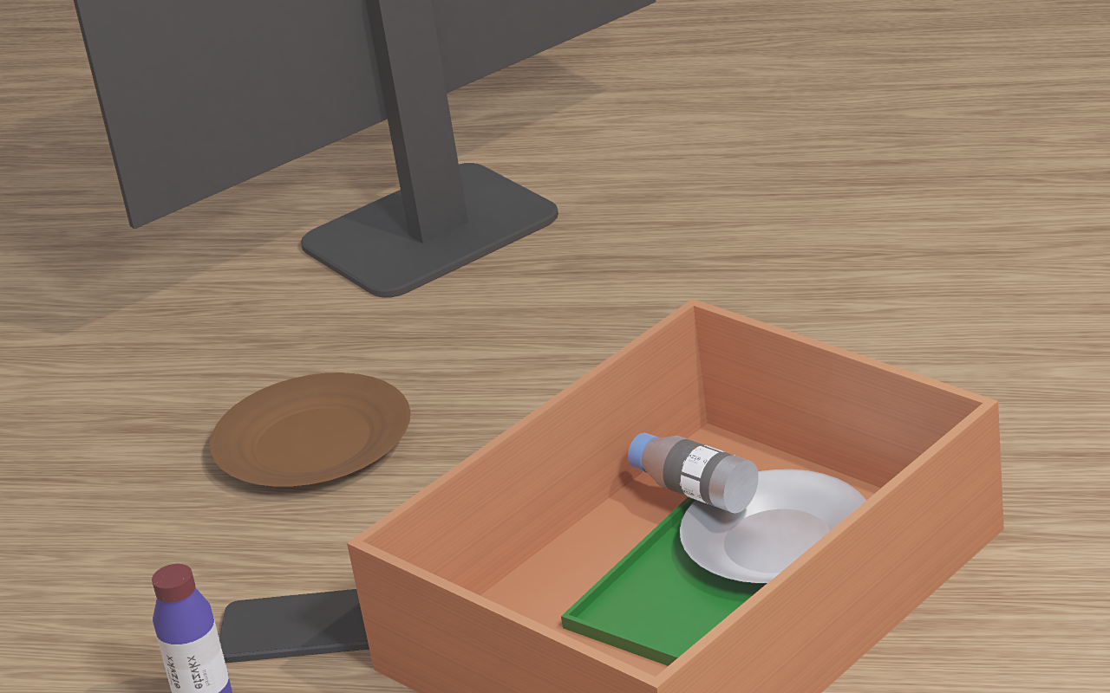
A straight line from the bottle at <187, 634> to the plate at <310, 429> would be 0.38 m long.
The z-distance from the camera to the phone at <292, 626> is 1.94 m.
The camera sees the bottle at <187, 634> at a depth of 1.84 m.
Seen from the camera, the monitor at <312, 90> lies at a depth of 2.33 m.
In this photo, of the surface at <679, 629> and the surface at <569, 318>, the more distant one is the surface at <569, 318>.
The plate at <310, 429> is at a depth of 2.19 m.
